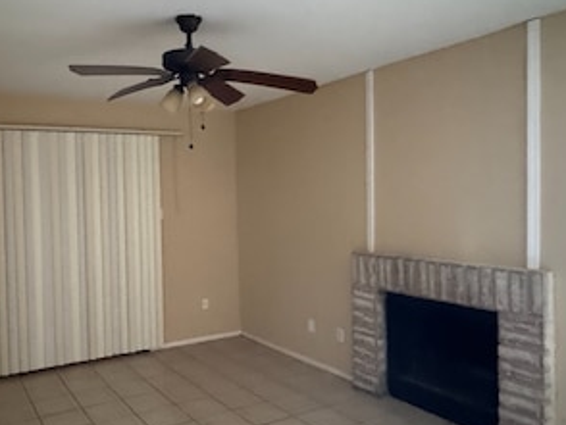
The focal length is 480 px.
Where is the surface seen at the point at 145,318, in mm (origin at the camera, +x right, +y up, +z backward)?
(-1417, -1047, -4600)

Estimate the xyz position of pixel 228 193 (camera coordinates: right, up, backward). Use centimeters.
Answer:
(-67, 22, -522)

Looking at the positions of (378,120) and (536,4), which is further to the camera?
(378,120)

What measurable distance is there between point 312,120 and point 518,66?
5.51ft

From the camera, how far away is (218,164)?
16.8 ft

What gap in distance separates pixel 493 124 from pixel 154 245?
9.96ft

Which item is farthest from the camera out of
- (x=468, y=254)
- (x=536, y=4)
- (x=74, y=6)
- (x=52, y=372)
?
(x=52, y=372)

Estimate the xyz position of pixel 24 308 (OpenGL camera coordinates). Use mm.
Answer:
(-2317, -851, -3889)

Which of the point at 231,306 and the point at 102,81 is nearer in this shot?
the point at 102,81

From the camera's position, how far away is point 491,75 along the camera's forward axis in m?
3.21

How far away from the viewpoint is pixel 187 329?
4.96 metres

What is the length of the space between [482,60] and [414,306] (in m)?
1.71

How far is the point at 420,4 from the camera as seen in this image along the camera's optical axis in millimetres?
2600

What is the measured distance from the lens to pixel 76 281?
416cm

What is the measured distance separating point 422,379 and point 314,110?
2291mm

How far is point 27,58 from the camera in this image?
2871 millimetres

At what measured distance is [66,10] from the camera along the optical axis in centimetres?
218

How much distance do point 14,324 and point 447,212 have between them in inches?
140

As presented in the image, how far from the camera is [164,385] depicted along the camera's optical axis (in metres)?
3.83

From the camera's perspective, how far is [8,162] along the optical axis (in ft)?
12.3

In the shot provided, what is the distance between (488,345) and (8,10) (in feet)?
11.1

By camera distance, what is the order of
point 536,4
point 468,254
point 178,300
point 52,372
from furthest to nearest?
point 178,300 → point 52,372 → point 468,254 → point 536,4

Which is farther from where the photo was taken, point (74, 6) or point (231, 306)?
point (231, 306)
